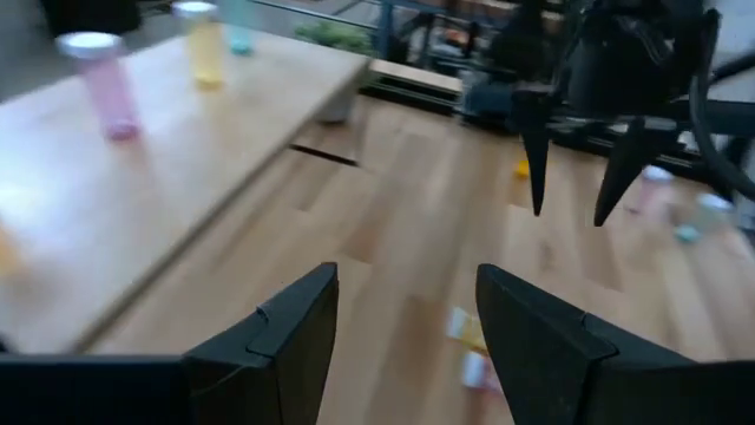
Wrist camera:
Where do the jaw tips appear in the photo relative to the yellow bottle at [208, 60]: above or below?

below

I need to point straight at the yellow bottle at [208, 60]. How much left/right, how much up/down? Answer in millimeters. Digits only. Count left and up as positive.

+155, +69

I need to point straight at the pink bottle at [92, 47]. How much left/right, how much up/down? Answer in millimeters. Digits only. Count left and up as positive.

+175, +72

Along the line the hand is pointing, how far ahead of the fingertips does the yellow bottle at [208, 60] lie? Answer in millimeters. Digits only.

247

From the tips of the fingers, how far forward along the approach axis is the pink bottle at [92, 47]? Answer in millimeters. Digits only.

138

